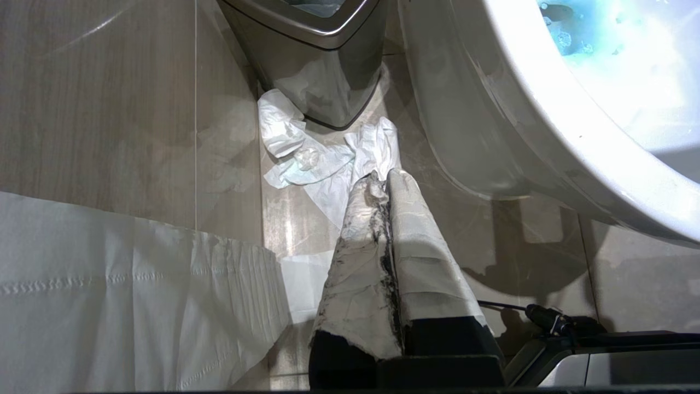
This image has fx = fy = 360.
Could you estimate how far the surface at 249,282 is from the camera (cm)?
33 centimeters

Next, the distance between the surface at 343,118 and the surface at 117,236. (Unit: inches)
24 inches

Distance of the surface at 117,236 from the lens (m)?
0.14 meters

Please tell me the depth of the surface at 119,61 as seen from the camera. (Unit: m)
0.32 meters

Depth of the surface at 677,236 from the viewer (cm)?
28 centimeters

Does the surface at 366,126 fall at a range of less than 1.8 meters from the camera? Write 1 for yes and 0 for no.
1

